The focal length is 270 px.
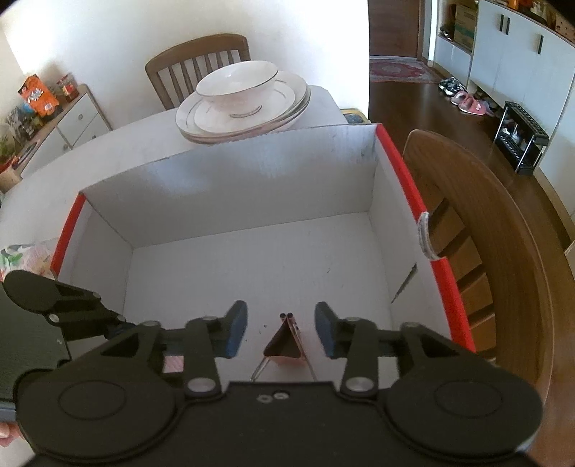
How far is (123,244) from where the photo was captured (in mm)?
265

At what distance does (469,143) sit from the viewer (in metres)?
1.340

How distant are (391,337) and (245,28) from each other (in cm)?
113.1

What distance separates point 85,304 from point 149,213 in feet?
0.378

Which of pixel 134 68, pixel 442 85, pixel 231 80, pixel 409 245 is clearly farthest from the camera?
pixel 442 85

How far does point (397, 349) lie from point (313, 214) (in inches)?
7.36

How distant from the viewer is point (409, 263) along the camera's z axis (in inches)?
6.01

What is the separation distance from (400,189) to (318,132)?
0.241 ft

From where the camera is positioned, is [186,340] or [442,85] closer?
[186,340]

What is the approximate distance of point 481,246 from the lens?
0.820 ft

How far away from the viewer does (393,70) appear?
192.3 cm

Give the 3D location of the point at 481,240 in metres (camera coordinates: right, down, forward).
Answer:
(0.230, -0.006, 0.247)

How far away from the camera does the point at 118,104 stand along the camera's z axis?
3.202 feet

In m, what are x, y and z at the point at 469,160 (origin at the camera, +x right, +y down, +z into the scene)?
(0.217, -0.099, 0.243)

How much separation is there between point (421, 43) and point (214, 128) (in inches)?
113.15

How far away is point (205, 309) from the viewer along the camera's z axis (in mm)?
233

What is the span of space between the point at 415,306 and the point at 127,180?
243mm

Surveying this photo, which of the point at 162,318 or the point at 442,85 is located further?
the point at 442,85

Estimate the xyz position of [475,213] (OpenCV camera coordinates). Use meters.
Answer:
(0.224, -0.037, 0.250)

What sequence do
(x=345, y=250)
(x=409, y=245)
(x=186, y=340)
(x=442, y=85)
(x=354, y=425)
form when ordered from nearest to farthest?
(x=354, y=425)
(x=186, y=340)
(x=409, y=245)
(x=345, y=250)
(x=442, y=85)

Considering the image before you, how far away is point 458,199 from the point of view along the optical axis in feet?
0.906

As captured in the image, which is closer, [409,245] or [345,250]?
[409,245]

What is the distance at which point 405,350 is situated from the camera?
0.241 feet
